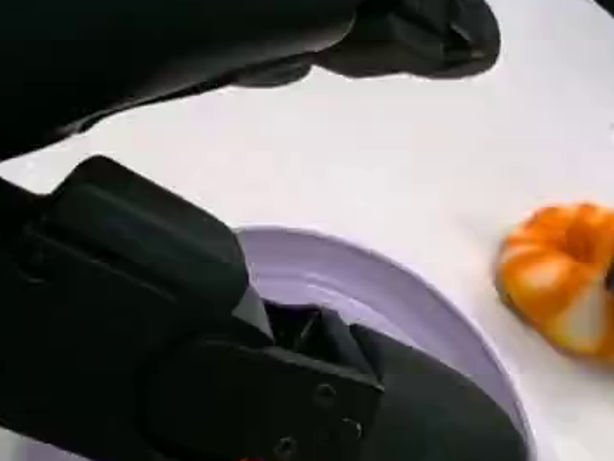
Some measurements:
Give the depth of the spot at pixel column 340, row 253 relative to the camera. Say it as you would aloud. twelve inches
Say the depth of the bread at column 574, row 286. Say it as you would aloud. twelve inches
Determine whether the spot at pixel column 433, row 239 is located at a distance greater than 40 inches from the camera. no
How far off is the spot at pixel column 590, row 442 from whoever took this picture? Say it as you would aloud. twelve inches
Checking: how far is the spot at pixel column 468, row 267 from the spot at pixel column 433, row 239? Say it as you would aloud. one inch
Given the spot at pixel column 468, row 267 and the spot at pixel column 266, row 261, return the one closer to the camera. the spot at pixel column 266, row 261
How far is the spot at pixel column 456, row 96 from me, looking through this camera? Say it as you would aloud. eighteen inches
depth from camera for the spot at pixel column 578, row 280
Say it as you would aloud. twelve inches
